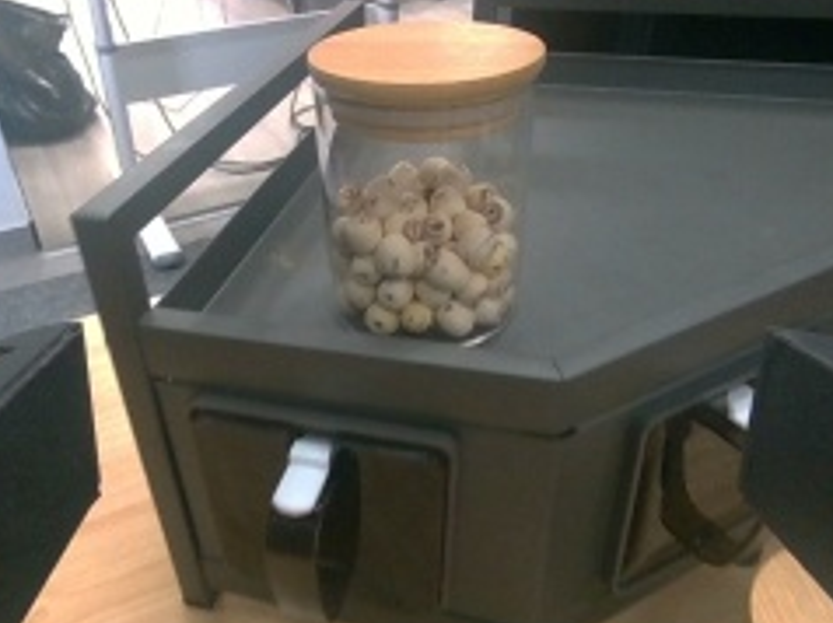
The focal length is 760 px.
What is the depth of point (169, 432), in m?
0.249
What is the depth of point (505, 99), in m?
0.197
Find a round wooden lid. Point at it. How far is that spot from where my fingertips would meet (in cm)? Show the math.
Where the fingertips would meet: pixel (418, 362), depth: about 11.4 cm
Round wooden lid: pixel (397, 64), depth: about 20.1 cm
Ahead = object depth - fingertip depth = 20.1 - 11.4 = 8.7 cm
Right of the fingertips: about 0.2 cm
Down from the fingertips: about -7.3 cm
Straight-line distance = sqrt(ahead^2 + right^2 + down^2) = sqrt(8.7^2 + 0.2^2 + (-7.3)^2) = 11.4 cm
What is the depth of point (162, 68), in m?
1.816
